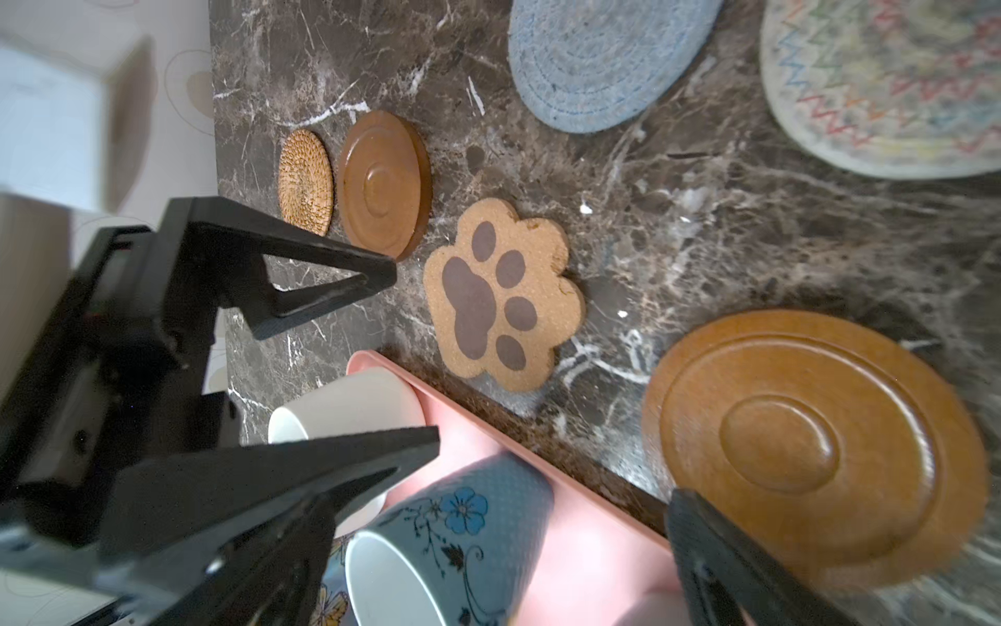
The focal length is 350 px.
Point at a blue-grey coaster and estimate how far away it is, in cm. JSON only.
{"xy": [596, 55], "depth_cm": 17.2}
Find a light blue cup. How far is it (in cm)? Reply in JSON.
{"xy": [443, 559], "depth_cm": 14.9}
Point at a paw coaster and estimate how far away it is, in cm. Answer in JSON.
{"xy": [505, 305], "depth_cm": 22.3}
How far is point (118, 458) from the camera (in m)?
0.10
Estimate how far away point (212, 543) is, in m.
0.08
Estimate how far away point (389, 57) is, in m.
0.27
